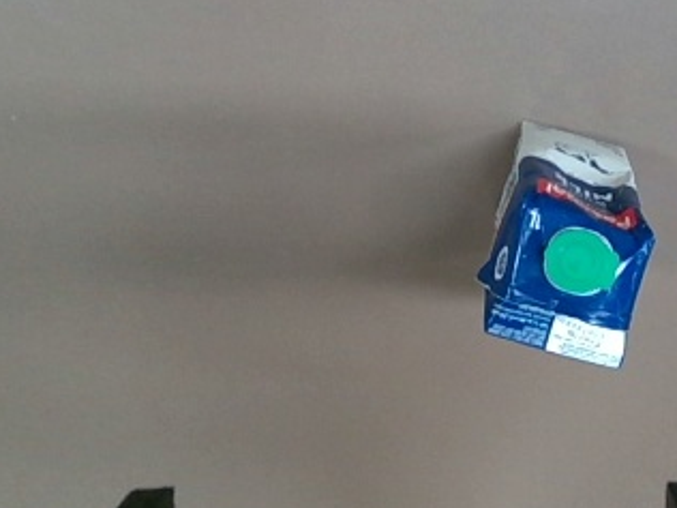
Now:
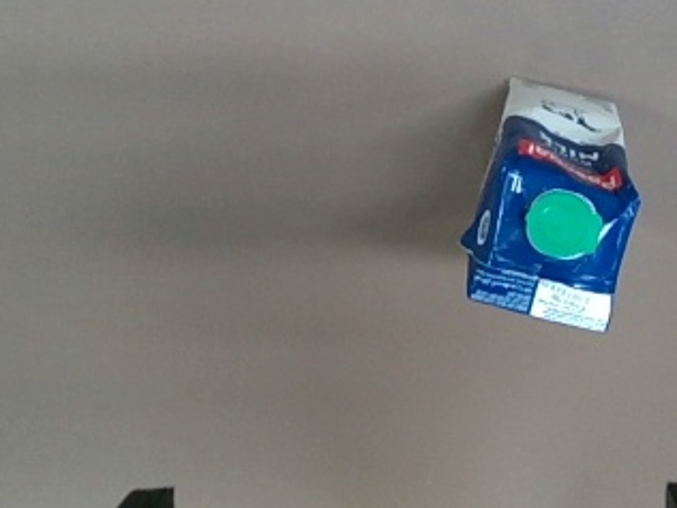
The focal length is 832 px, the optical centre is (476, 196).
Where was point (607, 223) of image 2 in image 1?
[623, 261]
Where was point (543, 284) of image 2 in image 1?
[559, 319]
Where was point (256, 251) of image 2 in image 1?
[265, 285]
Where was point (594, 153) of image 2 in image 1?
[607, 194]
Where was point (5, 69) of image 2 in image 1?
[26, 100]
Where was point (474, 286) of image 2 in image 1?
[492, 320]
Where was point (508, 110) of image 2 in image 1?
[523, 151]
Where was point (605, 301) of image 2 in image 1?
[619, 337]
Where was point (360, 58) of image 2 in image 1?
[377, 98]
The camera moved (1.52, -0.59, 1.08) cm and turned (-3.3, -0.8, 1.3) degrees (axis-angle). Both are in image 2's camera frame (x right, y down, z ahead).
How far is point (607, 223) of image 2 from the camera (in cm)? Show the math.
Match in image 1: (623, 261)
Lens distortion: small
Without the rotation = (623, 261) rotated by (3.3, 0.8, -1.3) degrees = (635, 210)
Parallax in x = 635 - 607 = 28 px
Pixels from centre = 635 - 476 = 159 px
Depth = (focal length · move right - pixels from centre · move ahead) / parallax = (832 · 1.52 - 159 · 1.08) / 28 = (1264.64 - 171.72) / 28 = 1092.92 / 28 = 39.0 cm
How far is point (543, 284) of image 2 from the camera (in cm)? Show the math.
Match in image 1: (559, 319)
Lens distortion: small
Without the rotation = (559, 319) rotated by (3.3, 0.8, -1.3) degrees = (572, 269)
Parallax in x = 572 - 543 = 29 px
Pixels from centre = 572 - 476 = 96 px
Depth = (focal length · move right - pixels from centre · move ahead) / parallax = (832 · 1.52 - 96 · 1.08) / 29 = (1264.64 - 103.68) / 29 = 1160.96 / 29 = 40.0 cm
